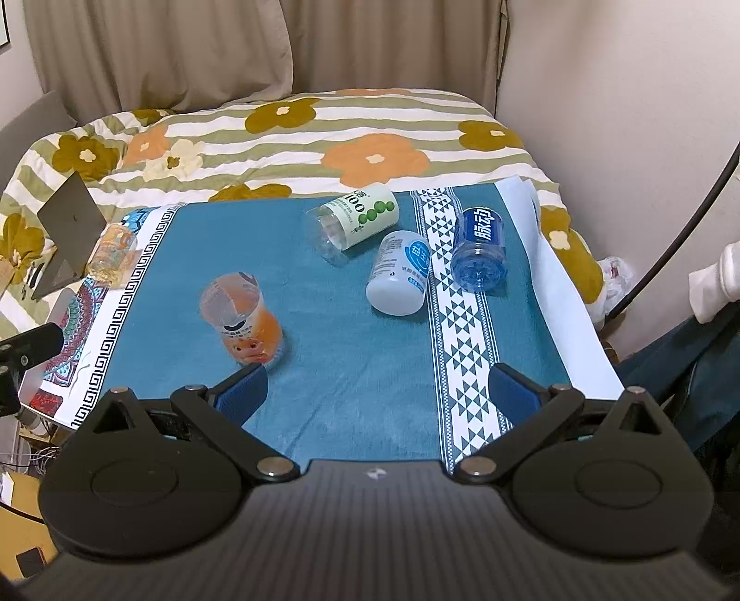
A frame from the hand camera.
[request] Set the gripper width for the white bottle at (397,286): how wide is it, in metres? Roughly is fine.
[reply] Something like 0.06 metres.
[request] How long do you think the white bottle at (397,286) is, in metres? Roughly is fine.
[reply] 0.09 metres end to end.
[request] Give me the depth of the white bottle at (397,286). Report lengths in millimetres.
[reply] It's about 334 millimetres away.
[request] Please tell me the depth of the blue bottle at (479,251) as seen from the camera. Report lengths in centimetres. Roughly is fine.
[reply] Looks like 36 centimetres.
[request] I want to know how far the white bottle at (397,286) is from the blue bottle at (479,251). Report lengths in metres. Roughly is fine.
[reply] About 0.10 metres apart.
